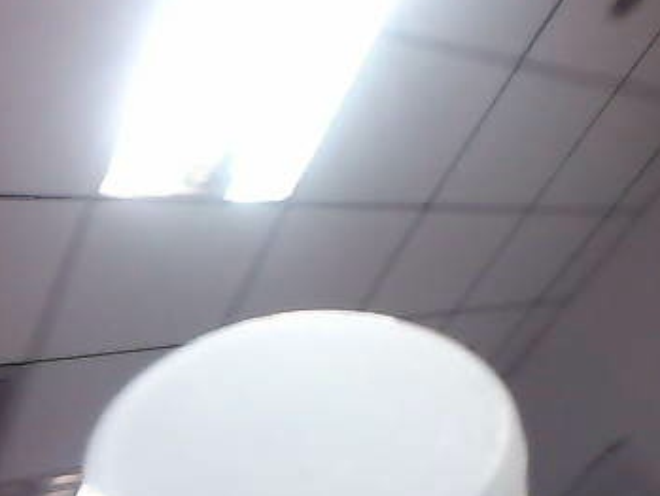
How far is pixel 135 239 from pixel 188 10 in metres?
0.648

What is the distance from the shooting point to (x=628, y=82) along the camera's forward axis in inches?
113.84

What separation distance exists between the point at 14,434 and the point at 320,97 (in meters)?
1.313

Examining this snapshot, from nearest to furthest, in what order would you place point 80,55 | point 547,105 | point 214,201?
point 80,55 → point 214,201 → point 547,105

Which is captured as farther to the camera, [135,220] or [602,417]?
[602,417]

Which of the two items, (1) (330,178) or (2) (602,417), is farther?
(2) (602,417)

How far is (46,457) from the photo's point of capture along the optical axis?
8.885 feet

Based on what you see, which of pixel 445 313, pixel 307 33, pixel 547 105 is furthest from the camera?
pixel 445 313

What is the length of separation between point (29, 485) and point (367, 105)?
1.578 m

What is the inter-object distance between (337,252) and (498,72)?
745 millimetres

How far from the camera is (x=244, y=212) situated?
240.3 centimetres

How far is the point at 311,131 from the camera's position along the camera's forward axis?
231.9cm

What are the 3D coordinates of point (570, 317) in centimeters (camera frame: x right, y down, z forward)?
(106.4, 30.6, 372.7)

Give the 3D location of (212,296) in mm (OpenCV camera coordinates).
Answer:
(-344, 143, 2583)

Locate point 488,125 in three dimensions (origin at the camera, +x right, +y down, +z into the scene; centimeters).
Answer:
(49.8, -38.4, 267.8)

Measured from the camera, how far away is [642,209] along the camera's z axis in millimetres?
3523

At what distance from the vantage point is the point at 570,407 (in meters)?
3.663

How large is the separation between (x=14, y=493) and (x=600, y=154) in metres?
2.272

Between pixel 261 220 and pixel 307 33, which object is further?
pixel 261 220

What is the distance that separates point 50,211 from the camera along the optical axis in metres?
2.071

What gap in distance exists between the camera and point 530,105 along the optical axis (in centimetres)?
271.4

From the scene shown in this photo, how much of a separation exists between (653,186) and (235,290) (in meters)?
1.857

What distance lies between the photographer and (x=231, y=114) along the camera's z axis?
2.141 m
